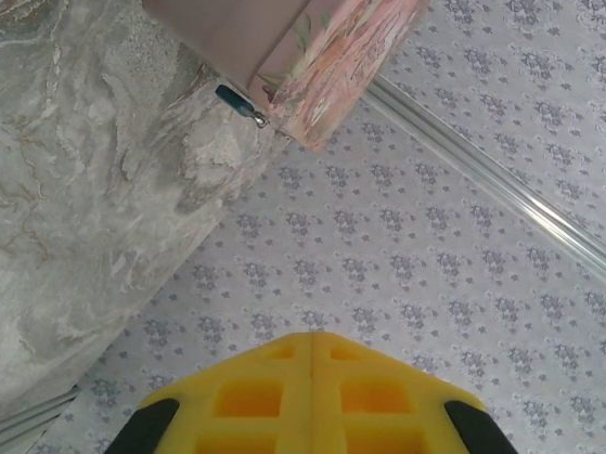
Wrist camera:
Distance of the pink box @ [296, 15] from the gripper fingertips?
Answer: It's 15.5cm.
